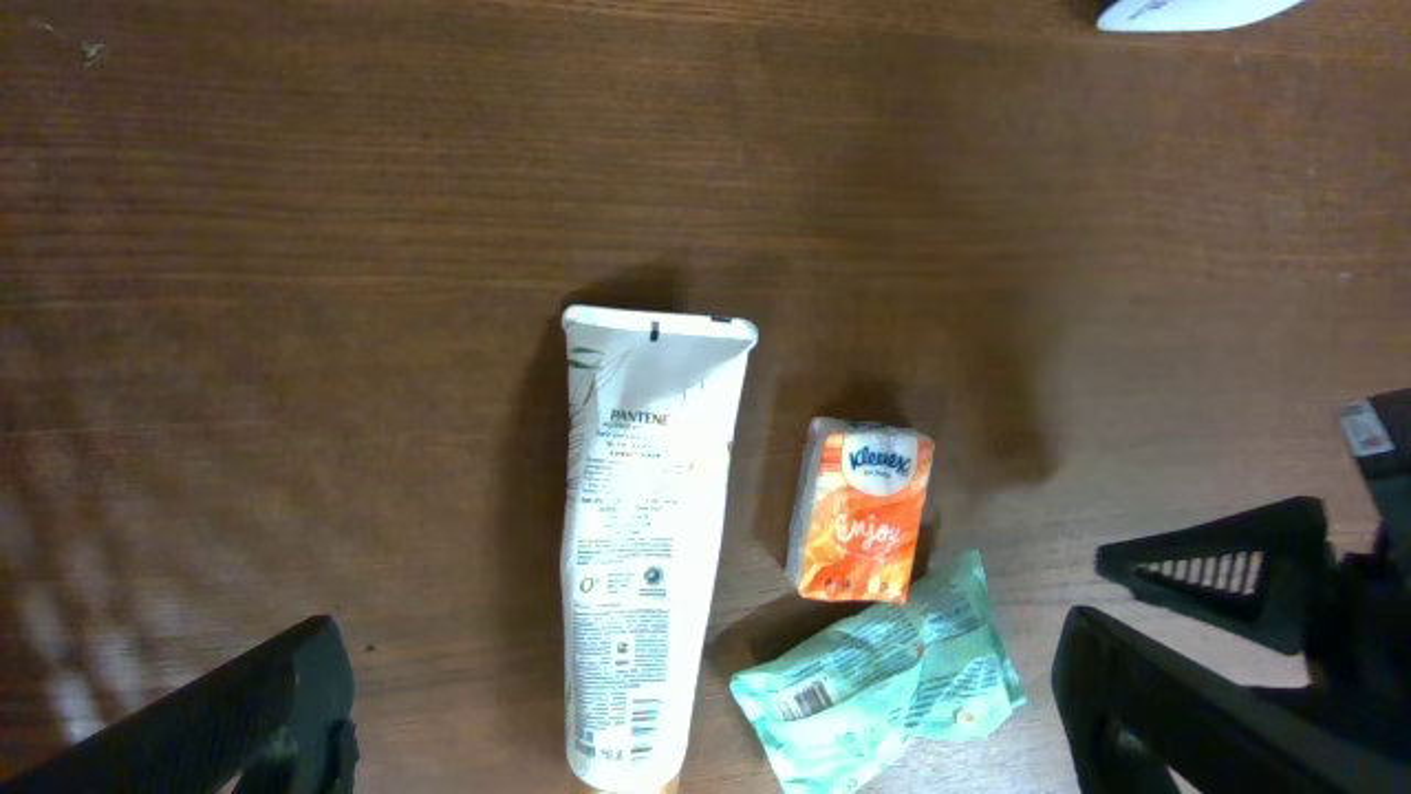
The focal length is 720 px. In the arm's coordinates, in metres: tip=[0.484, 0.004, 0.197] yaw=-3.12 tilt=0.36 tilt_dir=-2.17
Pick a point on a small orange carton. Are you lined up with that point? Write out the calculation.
Small orange carton: pixel (865, 477)
Going straight down, the gripper lands at: (600, 413)
Error right in the picture: about 0.109 m
Error up in the picture: about -0.031 m
Picture right, in the arm's axes = (cos(yaw), sin(yaw)) = (cos(-3.12), sin(-3.12)) = (-1.000, -0.022)
Picture up, in the arm's axes = (-sin(yaw), cos(yaw)) = (0.022, -1.000)
Move = error right * picture right + error up * picture up = 0.109 * (-1.000, -0.022) + (-0.031) * (0.022, -1.000) = (-0.110, 0.029) m
Goal = tip + move = (0.484, 0.004) + (-0.110, 0.029) = (0.374, 0.033) m
Length of the move = sqrt((-0.110)^2 + 0.029^2) = 0.114 m
Lined up (within 0.02 m)? 0.114 >= 0.02, so no
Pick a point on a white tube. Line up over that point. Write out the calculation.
White tube: pixel (653, 362)
Going straight down, the gripper lands at: (600, 413)
Error right in the picture: about 0.020 m
Error up in the picture: about 0.019 m
Picture right, in the arm's axes = (cos(yaw), sin(yaw)) = (cos(-3.12), sin(-3.12)) = (-1.000, -0.022)
Picture up, in the arm's axes = (-sin(yaw), cos(yaw)) = (0.022, -1.000)
Move = error right * picture right + error up * picture up = 0.020 * (-1.000, -0.022) + 0.019 * (0.022, -1.000) = (-0.020, -0.019) m
Goal = tip + move = (0.484, 0.004) + (-0.020, -0.019) = (0.464, -0.015) m
Length of the move = sqrt((-0.020)^2 + (-0.019)^2) = 0.028 m
Already lined up (within 0.02 m)? 0.028 >= 0.02, so no
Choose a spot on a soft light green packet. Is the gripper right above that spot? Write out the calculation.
Soft light green packet: pixel (898, 676)
Going straight down, the gripper lands at: (600, 413)
Error right in the picture: about 0.127 m
Error up in the picture: about -0.121 m
Picture right, in the arm's axes = (cos(yaw), sin(yaw)) = (cos(-3.12), sin(-3.12)) = (-1.000, -0.022)
Picture up, in the arm's axes = (-sin(yaw), cos(yaw)) = (0.022, -1.000)
Move = error right * picture right + error up * picture up = 0.127 * (-1.000, -0.022) + (-0.121) * (0.022, -1.000) = (-0.130, 0.118) m
Goal = tip + move = (0.484, 0.004) + (-0.130, 0.118) = (0.354, 0.122) m
Length of the move = sqrt((-0.130)^2 + 0.118^2) = 0.176 m
Lined up (within 0.02 m)? 0.176 >= 0.02, so no
